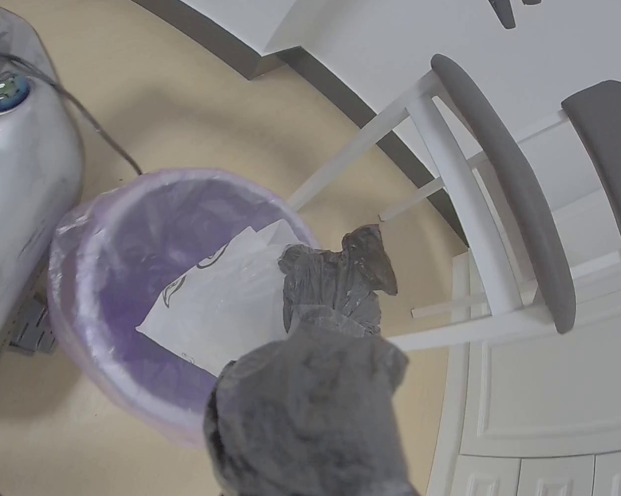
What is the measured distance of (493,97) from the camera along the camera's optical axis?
2.411 ft

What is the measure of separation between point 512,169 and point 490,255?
99 mm

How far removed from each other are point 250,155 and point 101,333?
56.0 cm

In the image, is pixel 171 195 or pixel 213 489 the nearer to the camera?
pixel 171 195

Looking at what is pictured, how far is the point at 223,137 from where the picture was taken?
598 mm

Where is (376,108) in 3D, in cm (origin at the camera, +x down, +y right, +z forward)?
(-55.2, 25.8, 93.0)

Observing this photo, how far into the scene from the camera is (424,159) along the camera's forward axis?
39.73 inches

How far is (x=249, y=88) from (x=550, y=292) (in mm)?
877

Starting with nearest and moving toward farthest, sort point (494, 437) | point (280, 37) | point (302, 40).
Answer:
point (494, 437)
point (280, 37)
point (302, 40)

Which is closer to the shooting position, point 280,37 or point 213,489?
point 213,489

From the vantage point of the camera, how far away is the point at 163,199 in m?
0.219

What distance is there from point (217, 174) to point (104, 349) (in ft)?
0.598

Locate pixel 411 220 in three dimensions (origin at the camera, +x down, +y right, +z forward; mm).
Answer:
(-113, 404, 988)

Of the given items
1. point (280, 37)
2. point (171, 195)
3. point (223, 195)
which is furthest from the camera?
point (280, 37)

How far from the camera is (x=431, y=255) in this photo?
97.9 cm

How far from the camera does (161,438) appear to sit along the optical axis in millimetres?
288

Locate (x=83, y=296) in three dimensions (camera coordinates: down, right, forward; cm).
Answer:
(3.1, -15.9, 14.1)

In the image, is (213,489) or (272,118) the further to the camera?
(272,118)

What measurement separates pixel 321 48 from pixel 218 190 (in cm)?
90.1

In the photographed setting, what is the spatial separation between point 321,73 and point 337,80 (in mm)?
68

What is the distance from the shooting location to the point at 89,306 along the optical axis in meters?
0.145

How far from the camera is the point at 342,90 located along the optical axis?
35.96 inches

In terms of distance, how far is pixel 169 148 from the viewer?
0.496 meters
